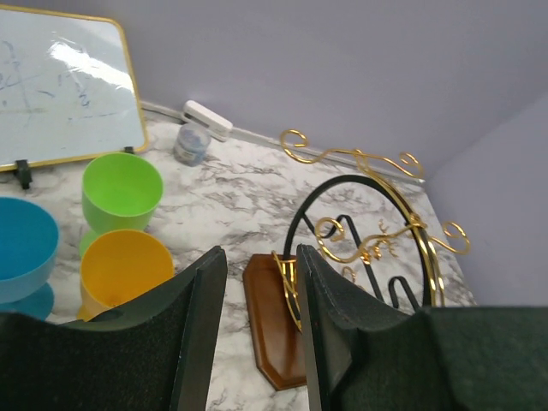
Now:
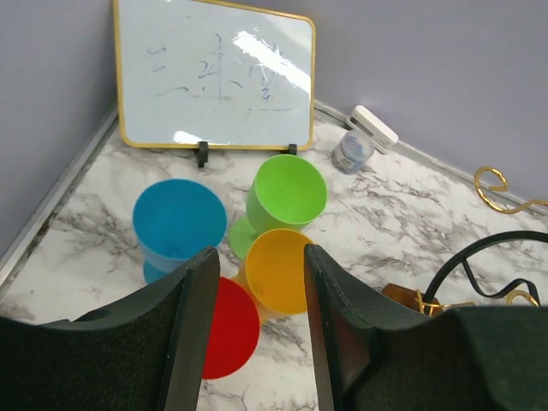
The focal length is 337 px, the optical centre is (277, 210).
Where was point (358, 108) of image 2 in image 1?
[188, 103]
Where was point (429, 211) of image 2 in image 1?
[274, 184]
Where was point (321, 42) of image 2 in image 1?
[133, 43]
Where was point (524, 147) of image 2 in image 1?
[334, 116]
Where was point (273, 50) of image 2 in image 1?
[80, 53]
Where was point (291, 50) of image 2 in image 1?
[101, 52]
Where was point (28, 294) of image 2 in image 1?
out of view
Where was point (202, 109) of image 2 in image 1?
[9, 125]
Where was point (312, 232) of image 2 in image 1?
[169, 227]
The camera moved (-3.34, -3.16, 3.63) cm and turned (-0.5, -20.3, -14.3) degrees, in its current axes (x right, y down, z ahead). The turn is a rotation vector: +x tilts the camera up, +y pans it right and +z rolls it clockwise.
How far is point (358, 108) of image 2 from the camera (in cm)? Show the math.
Same point in image 1: (188, 103)
Lens distortion: small
Without the rotation = (188, 103) rotated by (0.5, 20.3, 14.3) degrees = (337, 98)
Shift in x = 337 - 358 = -21 px
Pixels from centre = 337 - 277 = 60 px
Depth = (focal length · move right - pixels from centre · move ahead) / shift = (337 · (-3.34) - 60 · 3.63) / (-21) = (-1125.58 - 217.8) / (-21) = -1343.38 / (-21) = 64.0 cm
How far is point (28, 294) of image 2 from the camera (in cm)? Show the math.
Same point in image 1: out of view, so can't triangulate
Depth ≈ 38.2 cm
